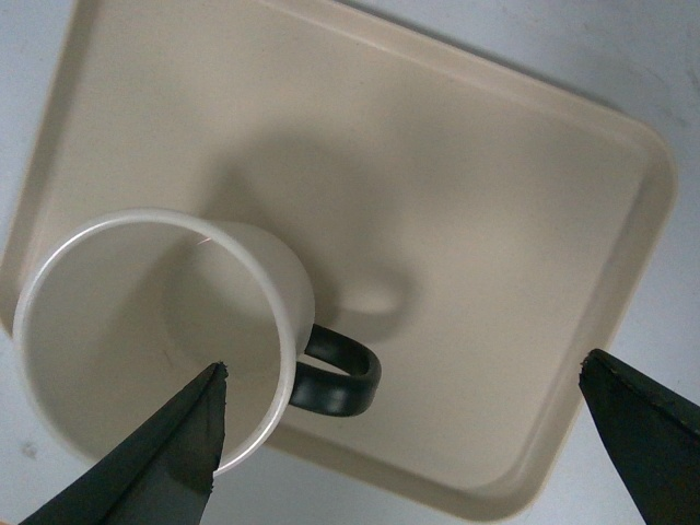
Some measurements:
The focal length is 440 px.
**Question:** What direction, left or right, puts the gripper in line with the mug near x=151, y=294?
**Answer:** Left

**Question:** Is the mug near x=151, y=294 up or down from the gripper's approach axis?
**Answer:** Down

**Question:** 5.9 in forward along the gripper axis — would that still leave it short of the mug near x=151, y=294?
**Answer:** No

